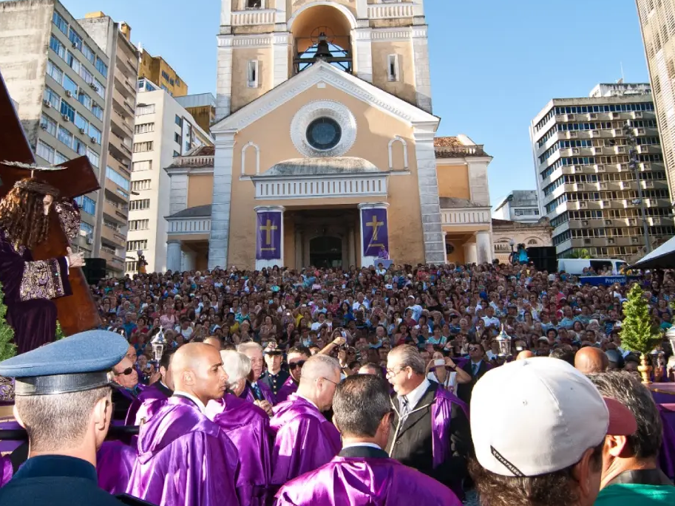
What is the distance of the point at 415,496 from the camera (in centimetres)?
244

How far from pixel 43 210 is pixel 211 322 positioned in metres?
8.37

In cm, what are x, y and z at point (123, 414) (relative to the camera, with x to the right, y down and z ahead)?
(-153, 115, 406)

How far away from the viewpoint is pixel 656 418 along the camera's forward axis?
7.35 ft

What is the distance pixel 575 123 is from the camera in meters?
63.7

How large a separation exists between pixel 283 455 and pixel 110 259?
1833 inches

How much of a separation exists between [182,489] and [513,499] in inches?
78.0

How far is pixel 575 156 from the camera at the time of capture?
6255 centimetres

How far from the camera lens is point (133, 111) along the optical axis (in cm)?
5131

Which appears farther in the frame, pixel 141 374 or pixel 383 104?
pixel 383 104

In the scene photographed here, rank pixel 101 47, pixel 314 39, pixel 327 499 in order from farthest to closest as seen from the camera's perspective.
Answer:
pixel 101 47, pixel 314 39, pixel 327 499

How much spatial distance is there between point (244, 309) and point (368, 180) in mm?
10412

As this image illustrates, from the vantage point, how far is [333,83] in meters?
26.0

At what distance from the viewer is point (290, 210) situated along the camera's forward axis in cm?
2462

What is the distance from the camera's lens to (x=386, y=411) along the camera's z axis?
2706 mm

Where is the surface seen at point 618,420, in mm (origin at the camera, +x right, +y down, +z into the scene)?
(979, 584, 1952)

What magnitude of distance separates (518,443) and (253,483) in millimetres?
2622

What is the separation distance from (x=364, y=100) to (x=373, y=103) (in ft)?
1.53

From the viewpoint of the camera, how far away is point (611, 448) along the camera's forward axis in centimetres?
206

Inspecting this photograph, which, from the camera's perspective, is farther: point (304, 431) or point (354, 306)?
point (354, 306)

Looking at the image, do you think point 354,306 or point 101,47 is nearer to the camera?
point 354,306

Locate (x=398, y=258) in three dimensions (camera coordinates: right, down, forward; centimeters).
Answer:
(269, 25, 2452)

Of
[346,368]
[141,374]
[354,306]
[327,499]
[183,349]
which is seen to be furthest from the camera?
[354,306]
